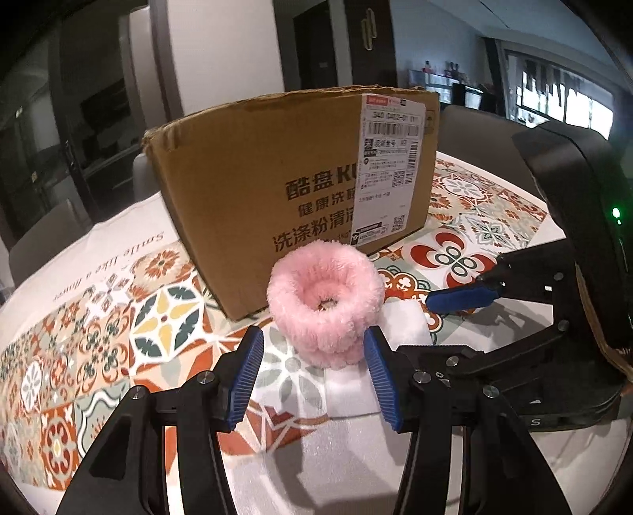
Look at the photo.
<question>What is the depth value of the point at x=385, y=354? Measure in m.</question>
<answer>approximately 0.093 m</answer>
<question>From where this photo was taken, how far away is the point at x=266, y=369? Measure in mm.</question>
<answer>approximately 154 mm</answer>
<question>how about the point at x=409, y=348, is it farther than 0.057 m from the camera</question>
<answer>yes</answer>
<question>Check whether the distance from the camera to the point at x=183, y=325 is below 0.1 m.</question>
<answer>no</answer>
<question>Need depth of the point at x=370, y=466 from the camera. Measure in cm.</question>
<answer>approximately 10.0 cm</answer>
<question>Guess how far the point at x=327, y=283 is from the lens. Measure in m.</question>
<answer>approximately 0.164 m</answer>
